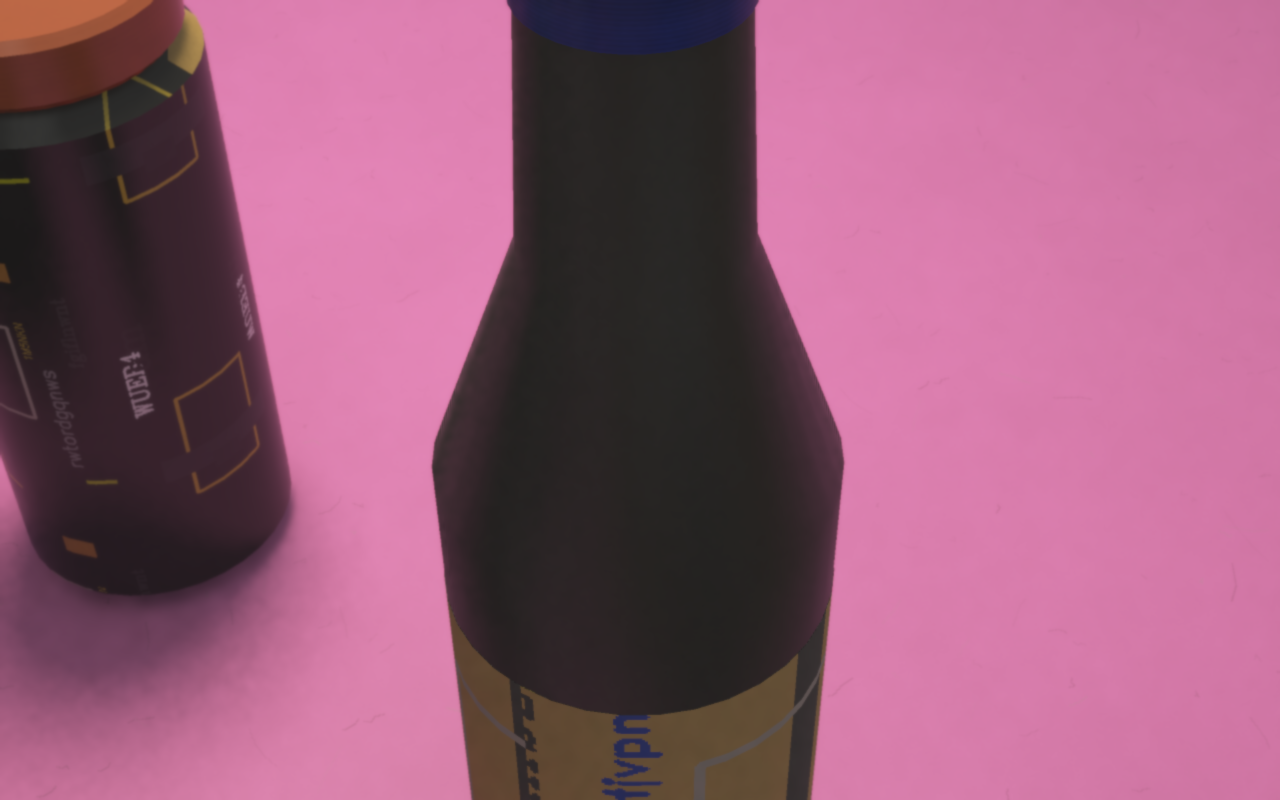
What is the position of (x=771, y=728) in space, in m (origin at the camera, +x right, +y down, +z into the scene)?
(0.020, 0.049, 0.266)

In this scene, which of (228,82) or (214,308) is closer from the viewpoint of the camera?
(214,308)

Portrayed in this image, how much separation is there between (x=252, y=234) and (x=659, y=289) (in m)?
0.330

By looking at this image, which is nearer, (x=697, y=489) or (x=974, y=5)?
(x=697, y=489)

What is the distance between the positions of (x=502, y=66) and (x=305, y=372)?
0.159m

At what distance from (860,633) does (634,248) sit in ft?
0.711

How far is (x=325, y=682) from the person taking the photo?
40.2 cm

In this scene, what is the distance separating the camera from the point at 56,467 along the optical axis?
387 millimetres

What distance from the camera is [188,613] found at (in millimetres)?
417

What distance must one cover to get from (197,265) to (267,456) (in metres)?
0.065

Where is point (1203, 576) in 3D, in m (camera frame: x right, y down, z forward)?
(0.135, 0.042, 0.424)

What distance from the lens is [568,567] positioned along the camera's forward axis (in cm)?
23.6

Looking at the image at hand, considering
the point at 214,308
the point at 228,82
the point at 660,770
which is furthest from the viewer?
the point at 228,82

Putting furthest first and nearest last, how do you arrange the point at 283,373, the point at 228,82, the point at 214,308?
1. the point at 228,82
2. the point at 283,373
3. the point at 214,308

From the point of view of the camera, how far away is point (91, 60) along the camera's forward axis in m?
0.326

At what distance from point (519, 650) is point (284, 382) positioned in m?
0.243

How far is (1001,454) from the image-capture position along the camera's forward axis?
455mm

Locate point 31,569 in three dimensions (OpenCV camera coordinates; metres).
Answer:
(-0.147, 0.041, 0.428)

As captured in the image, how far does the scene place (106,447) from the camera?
381mm

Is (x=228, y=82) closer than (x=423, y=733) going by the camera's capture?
No

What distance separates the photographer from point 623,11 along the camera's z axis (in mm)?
192

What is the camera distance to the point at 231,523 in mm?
412

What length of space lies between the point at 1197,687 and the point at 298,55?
1.183ft
